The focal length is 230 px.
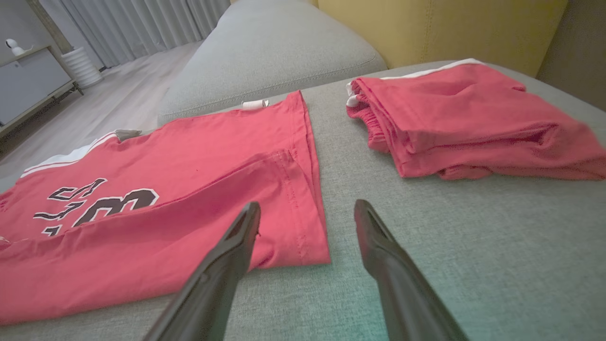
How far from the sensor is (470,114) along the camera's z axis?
0.163m

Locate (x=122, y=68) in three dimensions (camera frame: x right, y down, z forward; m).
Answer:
(-2.242, -1.499, 2.800)

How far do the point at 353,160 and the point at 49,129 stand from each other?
2.624 meters

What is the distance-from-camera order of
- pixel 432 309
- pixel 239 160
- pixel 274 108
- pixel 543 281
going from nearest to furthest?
1. pixel 432 309
2. pixel 543 281
3. pixel 239 160
4. pixel 274 108

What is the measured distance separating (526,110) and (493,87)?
0.120 feet

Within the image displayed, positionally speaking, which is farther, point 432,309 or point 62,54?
point 62,54

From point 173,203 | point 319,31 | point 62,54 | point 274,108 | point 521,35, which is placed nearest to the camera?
point 173,203

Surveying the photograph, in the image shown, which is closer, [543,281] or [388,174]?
[543,281]

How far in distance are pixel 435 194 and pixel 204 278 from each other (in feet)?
0.513

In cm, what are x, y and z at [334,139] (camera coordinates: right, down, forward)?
(2.9, -4.9, 22.6)

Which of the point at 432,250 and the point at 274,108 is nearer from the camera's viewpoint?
the point at 432,250

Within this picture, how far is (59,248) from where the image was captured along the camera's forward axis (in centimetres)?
17.8

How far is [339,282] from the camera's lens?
0.442 feet

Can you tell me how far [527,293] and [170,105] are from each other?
0.624 m

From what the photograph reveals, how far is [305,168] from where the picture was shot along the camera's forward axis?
0.194 meters

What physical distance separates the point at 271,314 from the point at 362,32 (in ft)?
2.432

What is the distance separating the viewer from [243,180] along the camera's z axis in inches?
7.13

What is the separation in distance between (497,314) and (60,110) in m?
3.219

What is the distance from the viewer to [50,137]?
160.3 cm

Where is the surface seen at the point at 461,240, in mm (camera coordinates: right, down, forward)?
(96, 31, 139)

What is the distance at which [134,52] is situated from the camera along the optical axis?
298.5 cm

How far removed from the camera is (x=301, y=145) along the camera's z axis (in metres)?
0.216

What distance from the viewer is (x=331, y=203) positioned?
0.172 metres
